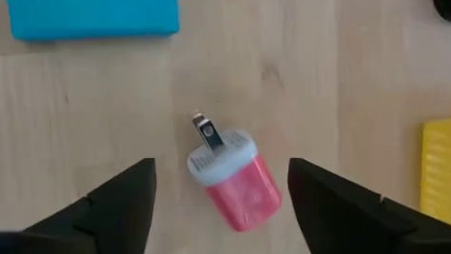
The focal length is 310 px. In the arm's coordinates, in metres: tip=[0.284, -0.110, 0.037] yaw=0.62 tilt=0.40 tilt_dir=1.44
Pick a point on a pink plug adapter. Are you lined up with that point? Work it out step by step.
Pink plug adapter: at (233, 181)
Going straight down, the gripper lands at: (200, 159)
Error right in the picture ≈ 0.012 m
Error up in the picture ≈ -0.007 m
Picture right, in the arm's axes = (cos(yaw), sin(yaw)) = (cos(0.62), sin(0.62)) = (0.814, 0.581)
Picture up, in the arm's axes = (-sin(yaw), cos(yaw)) = (-0.581, 0.814)
Move = error right × picture right + error up × picture up = 0.012 × (0.814, 0.581) + (-0.007) × (-0.581, 0.814) = (0.014, 0.001) m
Goal = tip + move = (0.284, -0.110) + (0.014, 0.001) = (0.298, -0.109) m
Distance to move = √(0.014² + 0.001²) = 0.014 m
Lined up (within 0.02 m)? 0.014 < 0.02, so yes
